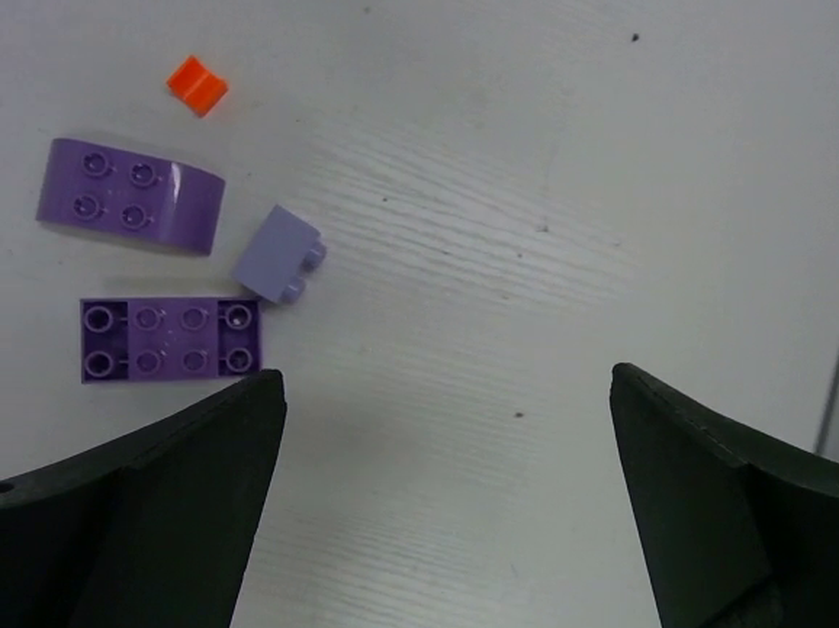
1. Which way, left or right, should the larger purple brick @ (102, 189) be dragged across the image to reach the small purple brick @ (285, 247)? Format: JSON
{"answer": "right"}
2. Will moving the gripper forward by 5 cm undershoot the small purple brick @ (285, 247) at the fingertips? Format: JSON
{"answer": true}
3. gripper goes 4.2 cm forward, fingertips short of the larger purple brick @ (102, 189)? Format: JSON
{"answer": true}
